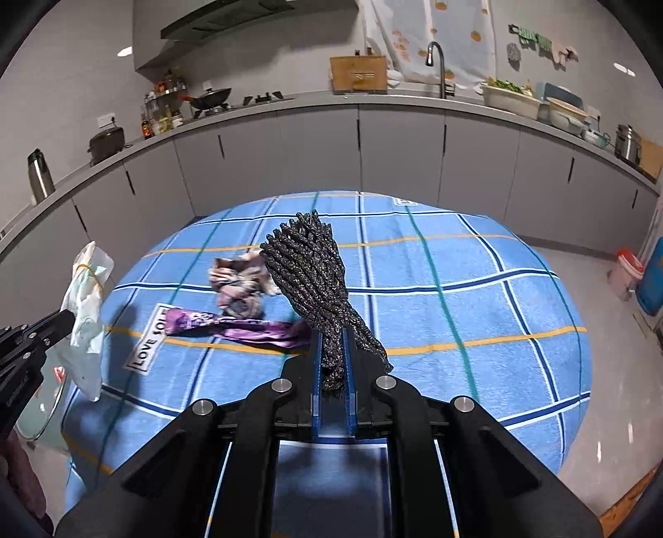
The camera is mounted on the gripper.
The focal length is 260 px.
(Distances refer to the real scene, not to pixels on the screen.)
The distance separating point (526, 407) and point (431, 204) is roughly 1.31 metres.
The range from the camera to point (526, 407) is 0.13 metres.
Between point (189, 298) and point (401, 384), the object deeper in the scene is point (189, 298).
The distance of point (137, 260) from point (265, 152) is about 1.02 metres.
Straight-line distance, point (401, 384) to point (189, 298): 0.27 metres.
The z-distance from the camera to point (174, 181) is 1.46 metres.
